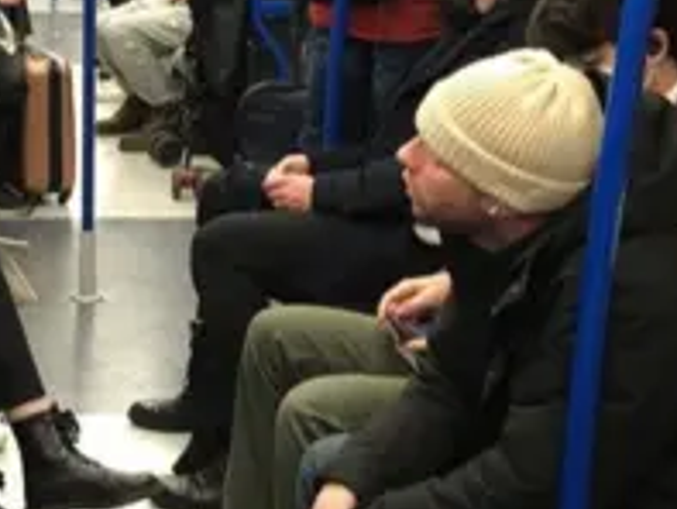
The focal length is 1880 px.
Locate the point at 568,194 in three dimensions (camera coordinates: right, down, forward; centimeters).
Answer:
(34, -9, 289)

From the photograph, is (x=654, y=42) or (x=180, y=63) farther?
(x=180, y=63)

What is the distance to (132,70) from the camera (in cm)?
860

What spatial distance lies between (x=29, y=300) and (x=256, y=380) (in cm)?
236

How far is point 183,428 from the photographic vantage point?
501 cm

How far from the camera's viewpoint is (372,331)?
3.93m

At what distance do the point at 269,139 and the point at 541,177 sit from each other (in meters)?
3.93

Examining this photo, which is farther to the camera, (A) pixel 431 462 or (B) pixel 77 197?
(B) pixel 77 197

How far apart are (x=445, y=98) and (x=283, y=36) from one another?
495 cm

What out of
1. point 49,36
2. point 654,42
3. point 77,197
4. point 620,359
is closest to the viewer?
point 620,359

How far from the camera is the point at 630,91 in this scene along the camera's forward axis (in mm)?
2485

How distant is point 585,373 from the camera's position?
258cm

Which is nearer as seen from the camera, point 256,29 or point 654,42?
point 654,42

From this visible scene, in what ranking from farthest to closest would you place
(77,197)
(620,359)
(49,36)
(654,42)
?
(49,36) > (77,197) > (654,42) > (620,359)

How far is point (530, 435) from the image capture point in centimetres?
280

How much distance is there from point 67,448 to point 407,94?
1212 mm

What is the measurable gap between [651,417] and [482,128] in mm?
485

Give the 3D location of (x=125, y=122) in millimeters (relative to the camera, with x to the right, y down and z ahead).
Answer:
(-1025, -637, 9010)

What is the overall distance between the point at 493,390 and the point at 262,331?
40.0 inches

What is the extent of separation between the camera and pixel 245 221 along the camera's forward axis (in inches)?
185

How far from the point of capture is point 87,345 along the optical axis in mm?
5732

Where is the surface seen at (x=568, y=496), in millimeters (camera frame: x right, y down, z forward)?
(313, 332, 2650)

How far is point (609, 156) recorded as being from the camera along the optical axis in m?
2.50
